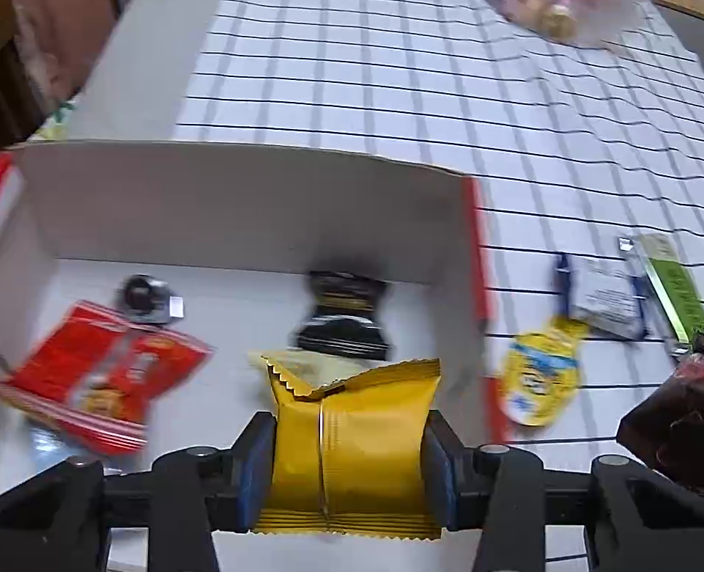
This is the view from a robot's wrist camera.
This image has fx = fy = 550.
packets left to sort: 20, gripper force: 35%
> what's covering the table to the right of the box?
a white cloth with dark grid lines
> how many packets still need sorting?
20 packets
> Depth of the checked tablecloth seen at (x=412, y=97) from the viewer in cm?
50.3
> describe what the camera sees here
A gripper holds a yellow wrapped packet over an open white box with a few other small packets inside, and more packets lie on a checked cloth to the right.
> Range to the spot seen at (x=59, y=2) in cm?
63.4
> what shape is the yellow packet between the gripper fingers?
It's roughly rectangular and puffed up, with zigzag edges at the top and bottom.
